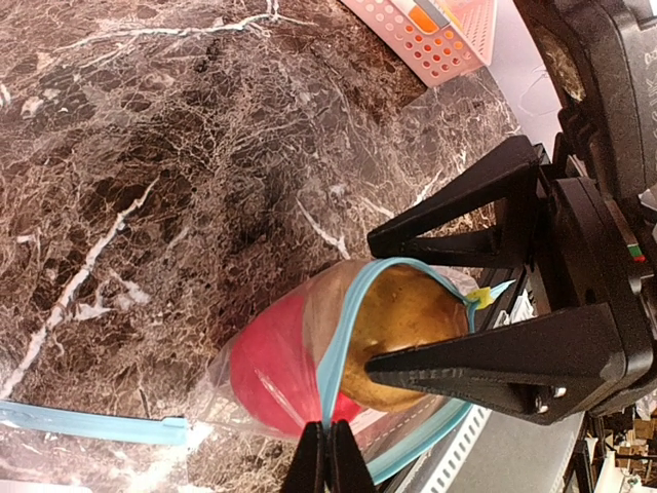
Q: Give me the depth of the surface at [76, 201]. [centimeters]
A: It's 16.4 cm away.
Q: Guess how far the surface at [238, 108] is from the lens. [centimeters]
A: About 23.1 cm.
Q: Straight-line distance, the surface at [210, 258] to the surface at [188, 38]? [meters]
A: Best guess: 0.165 m.
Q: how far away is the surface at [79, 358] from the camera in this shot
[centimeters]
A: That's 15.1 cm.
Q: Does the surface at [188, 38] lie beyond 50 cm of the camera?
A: No.
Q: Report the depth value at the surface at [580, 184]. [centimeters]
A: Close to 9.7 cm.
